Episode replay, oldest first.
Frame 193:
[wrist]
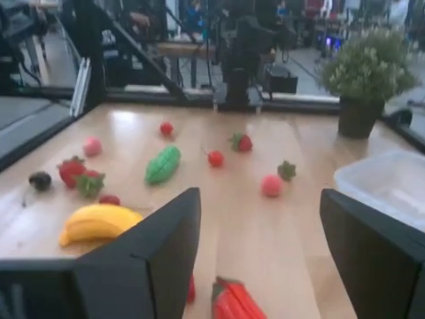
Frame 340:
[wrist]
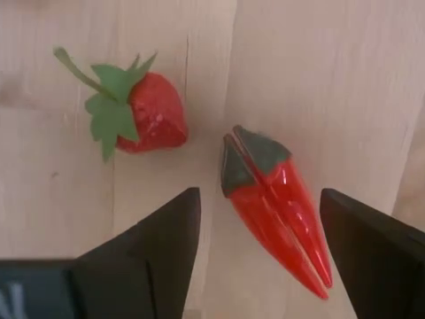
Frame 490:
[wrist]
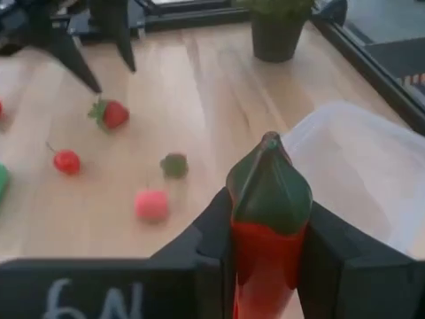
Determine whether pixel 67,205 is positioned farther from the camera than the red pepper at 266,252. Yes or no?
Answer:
Yes
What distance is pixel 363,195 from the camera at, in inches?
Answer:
11.0
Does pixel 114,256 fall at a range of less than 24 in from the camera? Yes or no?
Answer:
Yes
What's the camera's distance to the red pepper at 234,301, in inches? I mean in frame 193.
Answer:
8.8
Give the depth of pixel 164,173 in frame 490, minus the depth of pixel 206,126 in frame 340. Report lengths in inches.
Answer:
7.2
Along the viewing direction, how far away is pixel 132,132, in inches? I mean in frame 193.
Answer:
23.4
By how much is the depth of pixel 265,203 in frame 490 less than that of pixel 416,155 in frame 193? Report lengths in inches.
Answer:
12.9
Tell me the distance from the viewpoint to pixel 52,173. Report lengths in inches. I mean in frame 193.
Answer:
17.5
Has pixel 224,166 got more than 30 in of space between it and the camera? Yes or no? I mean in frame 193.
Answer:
No
